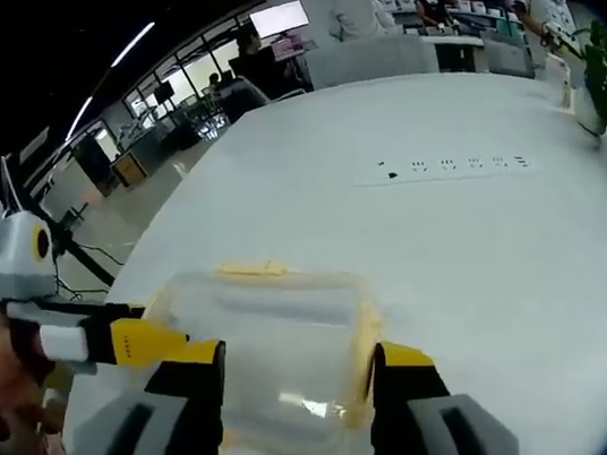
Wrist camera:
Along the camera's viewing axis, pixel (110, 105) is 382.8 cm out.
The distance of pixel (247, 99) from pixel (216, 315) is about 379.6 cm.
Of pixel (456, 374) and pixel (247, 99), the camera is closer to pixel (456, 374).
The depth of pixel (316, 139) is 44.8 cm.
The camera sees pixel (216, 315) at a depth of 18.8 cm.
